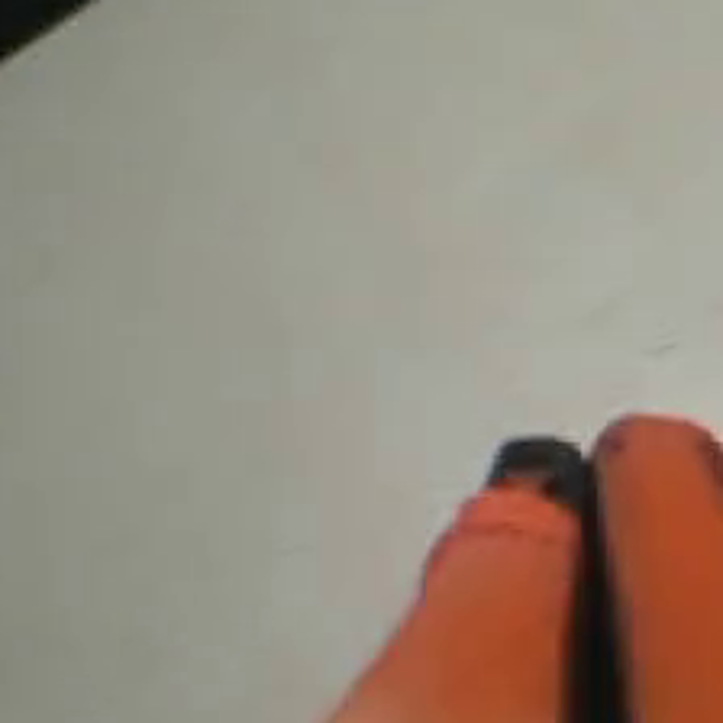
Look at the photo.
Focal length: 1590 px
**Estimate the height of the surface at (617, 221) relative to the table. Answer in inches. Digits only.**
0.0

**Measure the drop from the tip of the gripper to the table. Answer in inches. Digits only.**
6.2

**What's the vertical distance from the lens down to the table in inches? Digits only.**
10.0

